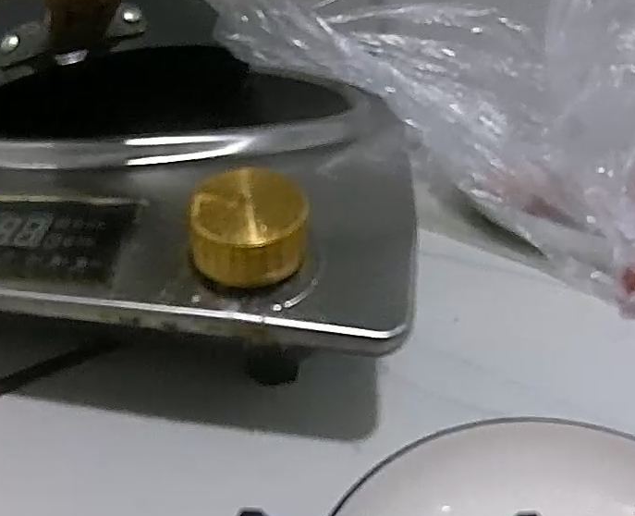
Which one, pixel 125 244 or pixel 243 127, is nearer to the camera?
pixel 125 244

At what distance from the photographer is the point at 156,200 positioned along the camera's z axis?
0.221 metres

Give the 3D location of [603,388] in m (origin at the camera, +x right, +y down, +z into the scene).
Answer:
(0.147, 0.063, 0.261)

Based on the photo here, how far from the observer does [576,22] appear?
0.292 metres

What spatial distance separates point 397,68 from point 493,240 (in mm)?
147

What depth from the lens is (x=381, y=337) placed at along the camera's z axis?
0.570 ft

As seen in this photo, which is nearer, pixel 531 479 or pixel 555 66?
pixel 531 479

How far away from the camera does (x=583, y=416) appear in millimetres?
239

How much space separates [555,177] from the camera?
364mm

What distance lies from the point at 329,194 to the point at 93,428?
0.440ft

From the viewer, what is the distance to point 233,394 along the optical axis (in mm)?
235

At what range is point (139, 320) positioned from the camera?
179 mm

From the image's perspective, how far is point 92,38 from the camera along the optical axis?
0.265 meters

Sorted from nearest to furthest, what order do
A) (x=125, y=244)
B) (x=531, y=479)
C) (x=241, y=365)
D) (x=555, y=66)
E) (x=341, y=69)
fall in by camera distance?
1. (x=531, y=479)
2. (x=125, y=244)
3. (x=241, y=365)
4. (x=555, y=66)
5. (x=341, y=69)

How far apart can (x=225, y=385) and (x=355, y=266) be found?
88 millimetres

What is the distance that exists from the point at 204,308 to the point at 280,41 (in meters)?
0.253

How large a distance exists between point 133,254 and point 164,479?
0.081 meters

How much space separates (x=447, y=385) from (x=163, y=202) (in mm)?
150

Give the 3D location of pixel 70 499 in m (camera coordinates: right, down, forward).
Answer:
(-0.091, 0.081, 0.176)

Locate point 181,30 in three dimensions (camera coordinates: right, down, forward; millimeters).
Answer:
(-93, -156, 357)

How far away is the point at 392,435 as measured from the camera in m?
0.220

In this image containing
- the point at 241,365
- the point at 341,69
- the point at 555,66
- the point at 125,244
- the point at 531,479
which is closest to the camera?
the point at 531,479
